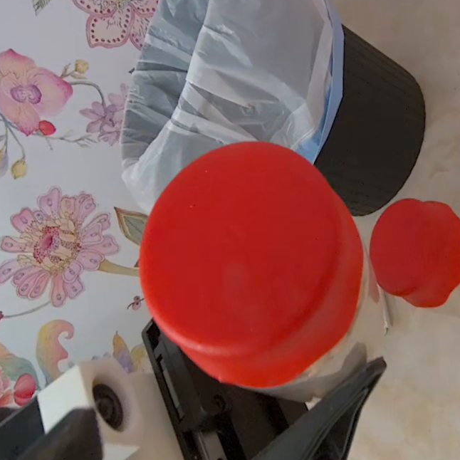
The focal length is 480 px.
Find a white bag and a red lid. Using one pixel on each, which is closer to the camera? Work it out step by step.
White bag: pixel (258, 58), depth ≈ 36.9 cm
Red lid: pixel (251, 272), depth ≈ 13.1 cm
Depths: 13.1 < 36.9
Closer to the camera: red lid
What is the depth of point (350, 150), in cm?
47.4
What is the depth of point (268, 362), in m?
0.129
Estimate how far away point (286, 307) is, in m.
0.126
